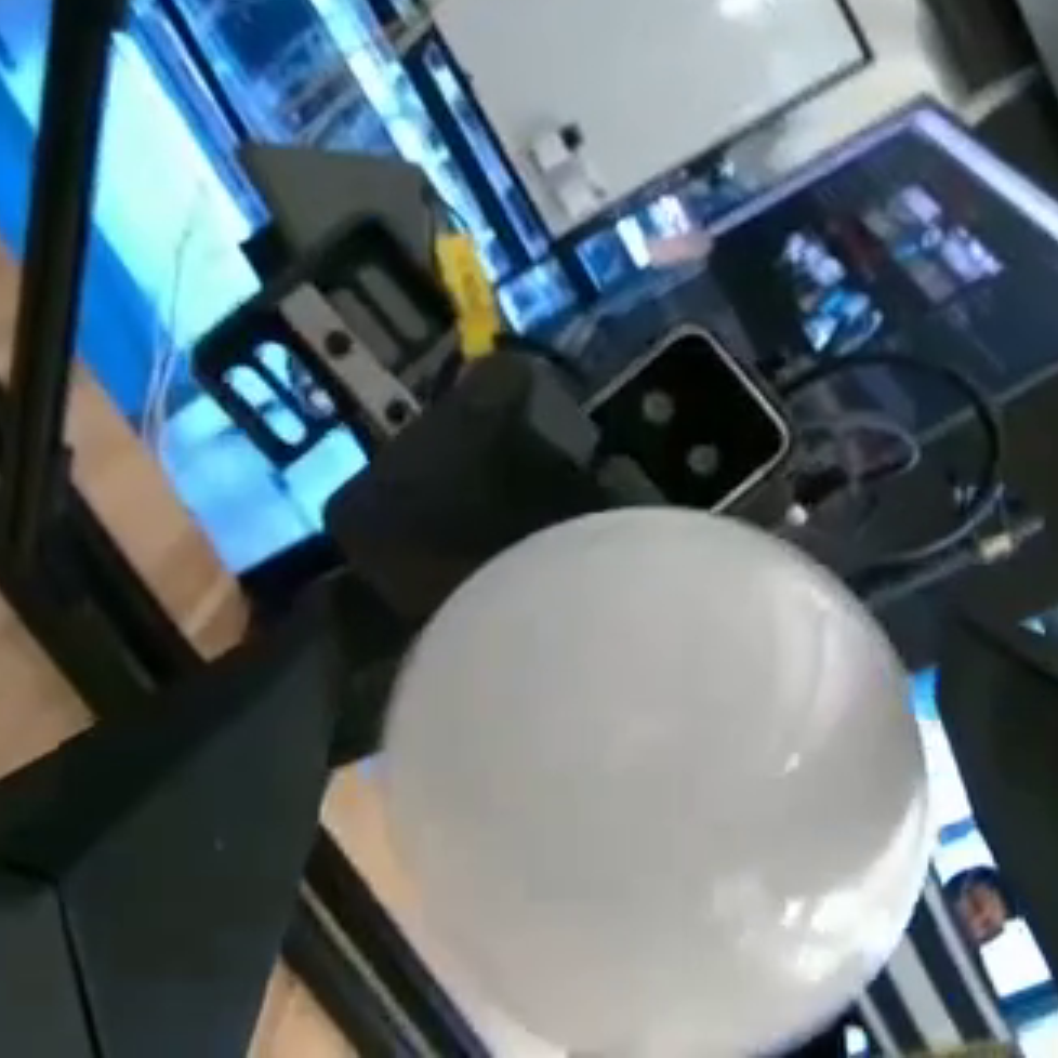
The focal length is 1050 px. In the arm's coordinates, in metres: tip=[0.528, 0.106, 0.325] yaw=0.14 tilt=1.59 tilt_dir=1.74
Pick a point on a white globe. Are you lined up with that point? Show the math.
White globe: pixel (644, 751)
Spot straight below the gripper: (620, 668)
Gap right in the image ≈ 0.007 m
Gap up in the image ≈ -0.005 m
Image right, in the arm's axes = (cos(yaw), sin(yaw)) = (cos(0.14), sin(0.14)) = (0.990, 0.140)
Image up, in the arm's axes = (-sin(yaw), cos(yaw)) = (-0.140, 0.990)
Move = gap right * image right + gap up * image up = 0.007 * (0.990, 0.140) + (-0.005) * (-0.140, 0.990) = (0.008, -0.004) m
Goal = tip + move = (0.528, 0.106) + (0.008, -0.004) = (0.536, 0.102) m
Distance to move = sqrt(0.008^2 + (-0.004)^2) = 0.009 m
Lined up (within 0.02 m)? 0.009 < 0.02, so yes
